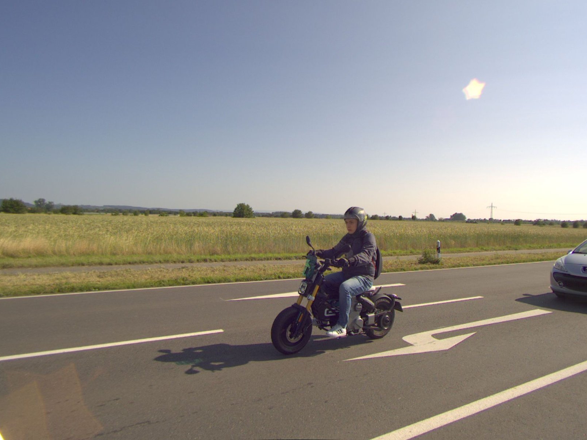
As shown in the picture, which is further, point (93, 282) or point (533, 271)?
point (533, 271)

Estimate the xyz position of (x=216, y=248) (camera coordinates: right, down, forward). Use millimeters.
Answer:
(-3866, 1355, 18195)

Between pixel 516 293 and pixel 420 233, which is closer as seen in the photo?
pixel 516 293

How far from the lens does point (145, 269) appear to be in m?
10.9

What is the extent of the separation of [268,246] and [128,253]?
671 cm

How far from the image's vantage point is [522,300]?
7320 millimetres

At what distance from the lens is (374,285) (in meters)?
4.67

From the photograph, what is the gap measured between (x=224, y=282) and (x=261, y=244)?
408 inches

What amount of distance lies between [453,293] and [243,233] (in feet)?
44.6

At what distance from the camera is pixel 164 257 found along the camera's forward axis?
592 inches

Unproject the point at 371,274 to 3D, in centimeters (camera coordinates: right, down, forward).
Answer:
(100, 66, 460)

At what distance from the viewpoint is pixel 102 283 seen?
27.5 feet

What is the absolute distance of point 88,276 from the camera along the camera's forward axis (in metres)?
9.40

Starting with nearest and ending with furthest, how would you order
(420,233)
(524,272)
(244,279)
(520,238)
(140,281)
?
(140,281) → (244,279) → (524,272) → (420,233) → (520,238)

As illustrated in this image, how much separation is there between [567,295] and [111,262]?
14.3 metres

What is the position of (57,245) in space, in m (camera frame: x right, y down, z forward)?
(-9.94, 1.04, 15.44)

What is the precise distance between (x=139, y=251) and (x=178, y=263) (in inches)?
131

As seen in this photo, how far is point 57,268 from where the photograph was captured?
38.4 feet

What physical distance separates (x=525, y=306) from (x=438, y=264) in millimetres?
6903

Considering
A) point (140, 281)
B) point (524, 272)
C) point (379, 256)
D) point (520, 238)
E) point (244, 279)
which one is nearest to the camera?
point (379, 256)

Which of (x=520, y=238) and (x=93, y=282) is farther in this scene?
(x=520, y=238)

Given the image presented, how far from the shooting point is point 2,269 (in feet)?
38.0

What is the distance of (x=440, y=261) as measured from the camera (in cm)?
1428
